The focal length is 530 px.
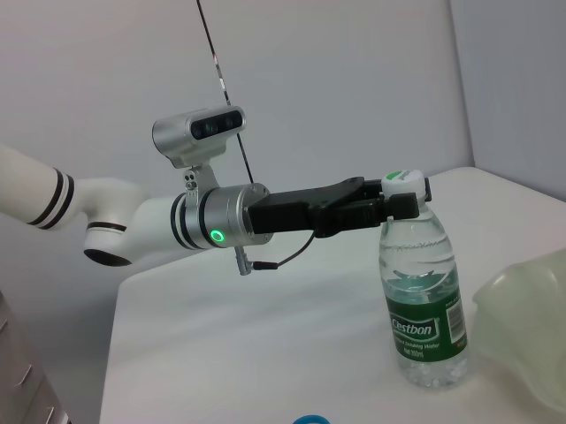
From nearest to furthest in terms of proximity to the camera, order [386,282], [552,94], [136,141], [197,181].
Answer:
1. [386,282]
2. [197,181]
3. [552,94]
4. [136,141]

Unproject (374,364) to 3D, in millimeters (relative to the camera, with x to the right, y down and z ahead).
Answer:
(77, 137, 488)

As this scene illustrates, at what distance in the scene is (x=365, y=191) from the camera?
0.434 metres

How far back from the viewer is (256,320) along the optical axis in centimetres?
60.8

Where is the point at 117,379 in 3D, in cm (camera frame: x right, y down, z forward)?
(-18.1, 17.5, 56.7)

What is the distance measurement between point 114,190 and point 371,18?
1.563ft

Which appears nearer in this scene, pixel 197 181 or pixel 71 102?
pixel 197 181

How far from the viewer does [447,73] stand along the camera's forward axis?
2.762 feet

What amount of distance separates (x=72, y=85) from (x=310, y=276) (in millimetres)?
413

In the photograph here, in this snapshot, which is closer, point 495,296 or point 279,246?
point 495,296

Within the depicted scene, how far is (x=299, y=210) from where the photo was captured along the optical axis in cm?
43.5

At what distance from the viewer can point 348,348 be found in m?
0.518

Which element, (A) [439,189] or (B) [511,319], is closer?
(B) [511,319]

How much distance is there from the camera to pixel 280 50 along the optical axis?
0.784 m

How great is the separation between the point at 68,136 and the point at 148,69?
144 mm

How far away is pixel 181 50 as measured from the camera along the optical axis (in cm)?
75.3

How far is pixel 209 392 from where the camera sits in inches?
20.05

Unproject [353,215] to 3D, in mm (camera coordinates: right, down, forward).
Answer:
(49, 1, 413)

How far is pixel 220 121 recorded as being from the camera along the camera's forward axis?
1.573 ft

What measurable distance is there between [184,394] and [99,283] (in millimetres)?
356

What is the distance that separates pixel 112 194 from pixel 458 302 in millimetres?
336

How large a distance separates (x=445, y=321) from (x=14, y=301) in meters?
0.646

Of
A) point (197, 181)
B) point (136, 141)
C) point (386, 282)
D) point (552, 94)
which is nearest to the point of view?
point (386, 282)
